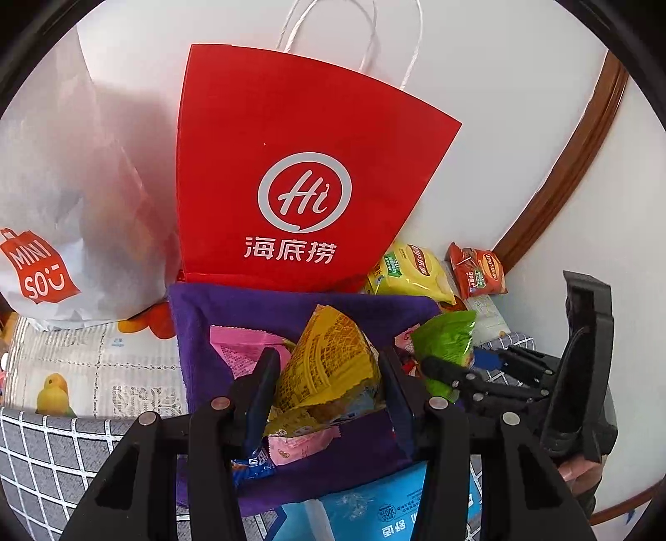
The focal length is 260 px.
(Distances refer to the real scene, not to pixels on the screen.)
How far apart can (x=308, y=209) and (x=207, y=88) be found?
5.49 inches

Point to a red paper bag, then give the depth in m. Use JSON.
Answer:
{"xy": [300, 183], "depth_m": 0.203}

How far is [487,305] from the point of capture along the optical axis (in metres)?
0.497

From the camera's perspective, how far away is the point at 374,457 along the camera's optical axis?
21.7cm

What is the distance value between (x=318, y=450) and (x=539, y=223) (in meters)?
0.667

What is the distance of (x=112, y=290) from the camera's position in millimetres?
180

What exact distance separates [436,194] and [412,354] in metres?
0.277

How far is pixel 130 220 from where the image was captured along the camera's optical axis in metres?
0.174

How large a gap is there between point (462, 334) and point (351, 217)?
15.0 cm

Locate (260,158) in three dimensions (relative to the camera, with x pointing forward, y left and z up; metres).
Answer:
(0.175, 0.053, 0.101)

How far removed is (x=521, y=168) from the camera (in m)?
0.370

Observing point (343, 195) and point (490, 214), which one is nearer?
point (343, 195)

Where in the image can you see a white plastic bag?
(54,199)

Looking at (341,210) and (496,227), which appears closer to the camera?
(341,210)

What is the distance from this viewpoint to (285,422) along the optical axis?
0.330 feet

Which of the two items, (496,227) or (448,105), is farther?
(496,227)

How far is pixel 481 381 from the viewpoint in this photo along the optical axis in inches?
5.88

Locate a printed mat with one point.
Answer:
(96, 366)

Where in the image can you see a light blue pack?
(374, 507)

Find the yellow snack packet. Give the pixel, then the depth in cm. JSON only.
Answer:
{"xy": [328, 366], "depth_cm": 9.8}

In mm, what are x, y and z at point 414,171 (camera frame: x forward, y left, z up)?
(212, -80, 110)

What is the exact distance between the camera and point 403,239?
0.458m

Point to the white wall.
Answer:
[499,62]
